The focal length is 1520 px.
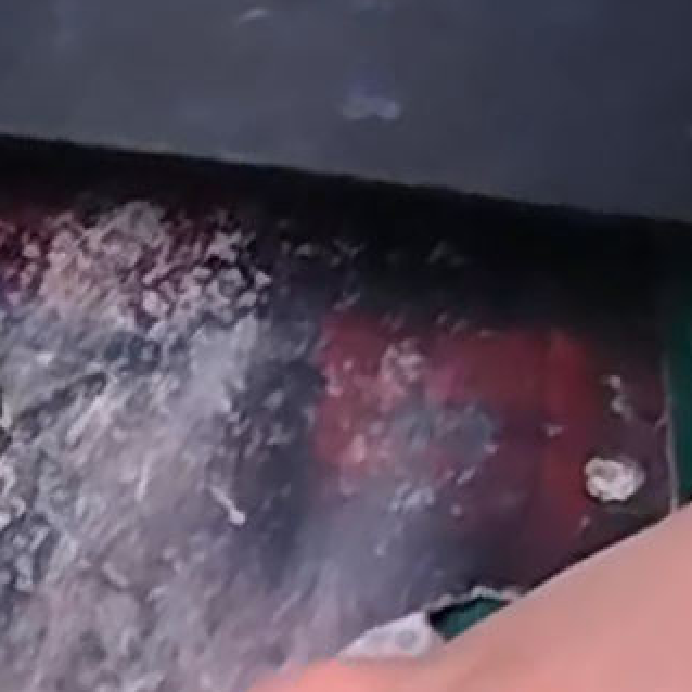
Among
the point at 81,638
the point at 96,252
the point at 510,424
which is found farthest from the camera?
the point at 96,252

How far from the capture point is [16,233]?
1.438ft

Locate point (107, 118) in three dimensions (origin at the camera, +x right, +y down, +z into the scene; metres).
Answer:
(-0.067, -0.064, 0.422)

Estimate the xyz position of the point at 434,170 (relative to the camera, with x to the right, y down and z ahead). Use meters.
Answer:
(0.024, -0.048, 0.412)

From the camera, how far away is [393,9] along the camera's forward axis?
47.0cm

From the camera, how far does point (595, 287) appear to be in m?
0.417

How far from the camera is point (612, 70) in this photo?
443 mm

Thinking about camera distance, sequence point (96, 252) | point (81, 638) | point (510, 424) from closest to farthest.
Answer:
point (81, 638)
point (510, 424)
point (96, 252)

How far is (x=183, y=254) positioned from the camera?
0.435 m

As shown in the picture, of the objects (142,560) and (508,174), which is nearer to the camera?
(142,560)

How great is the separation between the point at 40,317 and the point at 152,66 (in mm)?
82

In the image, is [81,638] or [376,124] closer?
[81,638]

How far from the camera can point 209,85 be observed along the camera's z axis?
0.433m

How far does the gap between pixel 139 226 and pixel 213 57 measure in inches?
2.14

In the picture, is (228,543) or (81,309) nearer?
(228,543)

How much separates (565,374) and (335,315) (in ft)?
0.211

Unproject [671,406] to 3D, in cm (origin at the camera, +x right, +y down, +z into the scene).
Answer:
(8.5, 1.6, 39.8)

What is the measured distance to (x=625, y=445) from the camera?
1.276 ft

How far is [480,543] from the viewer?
0.365 meters

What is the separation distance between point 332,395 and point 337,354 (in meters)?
0.015

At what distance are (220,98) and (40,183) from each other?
6.4 cm

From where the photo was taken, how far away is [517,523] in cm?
37.0

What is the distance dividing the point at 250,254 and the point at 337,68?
6.2cm
